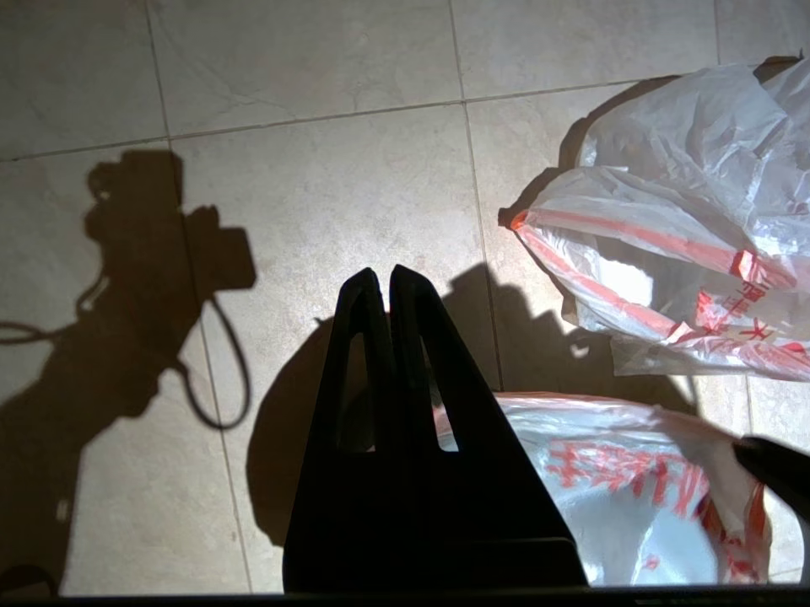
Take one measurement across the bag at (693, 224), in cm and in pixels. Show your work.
True size ≈ 29.5 cm
Endpoints: (693, 74), (693, 373)
Apparent size = 373 - 74 = 299 px
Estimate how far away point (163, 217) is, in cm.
55.1
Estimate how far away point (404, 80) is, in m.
0.59
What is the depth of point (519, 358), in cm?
60.2
